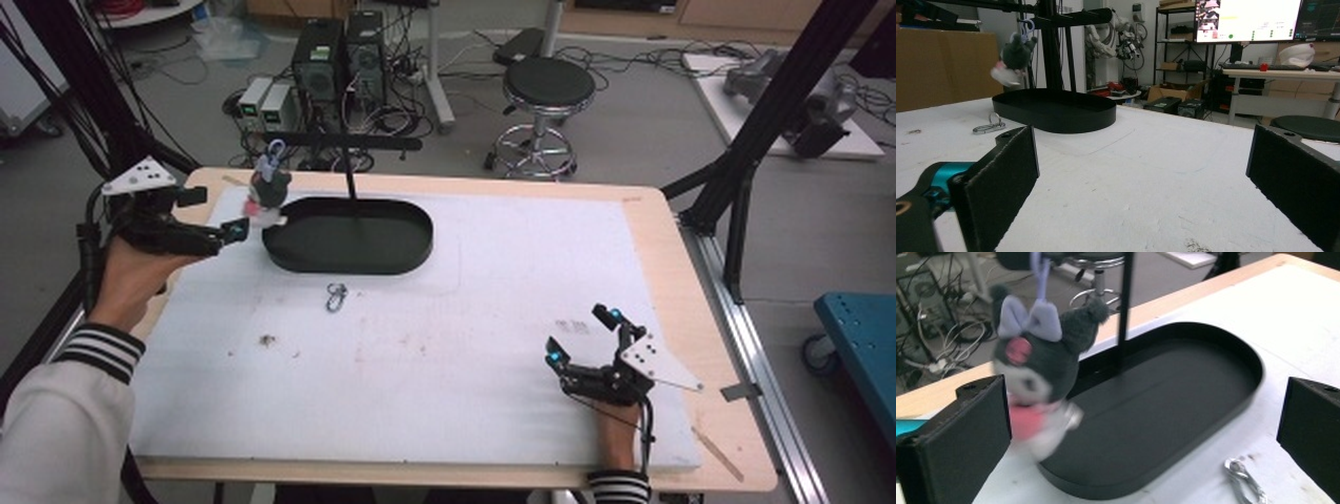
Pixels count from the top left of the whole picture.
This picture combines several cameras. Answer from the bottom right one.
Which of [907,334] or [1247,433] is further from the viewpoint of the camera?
[907,334]

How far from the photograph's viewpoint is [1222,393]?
0.342 metres

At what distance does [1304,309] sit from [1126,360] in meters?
0.344

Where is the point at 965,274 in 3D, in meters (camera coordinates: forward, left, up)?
(1.872, 1.035, 0.700)

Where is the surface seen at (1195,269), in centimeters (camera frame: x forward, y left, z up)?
(207.8, -57.3, 80.7)

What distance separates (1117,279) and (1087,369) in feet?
5.539

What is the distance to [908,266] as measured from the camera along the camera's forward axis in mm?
1276

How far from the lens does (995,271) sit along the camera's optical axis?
6.578ft

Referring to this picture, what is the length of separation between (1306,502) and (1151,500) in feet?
0.459

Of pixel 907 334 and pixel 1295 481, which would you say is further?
pixel 907 334

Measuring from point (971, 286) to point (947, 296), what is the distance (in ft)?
0.513

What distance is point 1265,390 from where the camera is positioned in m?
0.351

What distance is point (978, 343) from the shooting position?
4.651ft

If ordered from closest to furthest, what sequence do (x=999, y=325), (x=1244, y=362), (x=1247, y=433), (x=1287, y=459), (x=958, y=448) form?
1. (x=958, y=448)
2. (x=999, y=325)
3. (x=1287, y=459)
4. (x=1247, y=433)
5. (x=1244, y=362)

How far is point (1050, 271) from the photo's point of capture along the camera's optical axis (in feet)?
6.560

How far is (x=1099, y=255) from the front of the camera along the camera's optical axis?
1.131m

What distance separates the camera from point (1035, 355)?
192 mm
